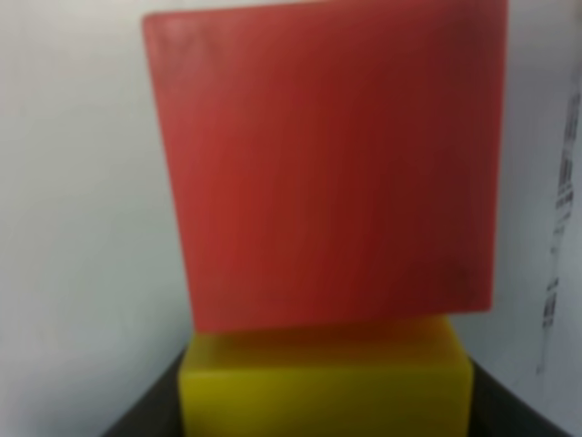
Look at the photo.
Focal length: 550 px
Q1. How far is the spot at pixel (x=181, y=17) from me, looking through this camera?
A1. About 65 mm

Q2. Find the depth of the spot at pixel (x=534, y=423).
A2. About 87 mm

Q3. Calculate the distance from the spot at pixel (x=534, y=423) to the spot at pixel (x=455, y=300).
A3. About 27 mm

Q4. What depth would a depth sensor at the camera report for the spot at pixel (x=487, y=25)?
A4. About 66 mm

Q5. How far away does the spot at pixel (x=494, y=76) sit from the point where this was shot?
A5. About 68 mm

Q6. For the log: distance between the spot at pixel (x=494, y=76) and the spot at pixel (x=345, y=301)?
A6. About 36 mm

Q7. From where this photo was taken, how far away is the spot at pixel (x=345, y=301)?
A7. About 78 mm

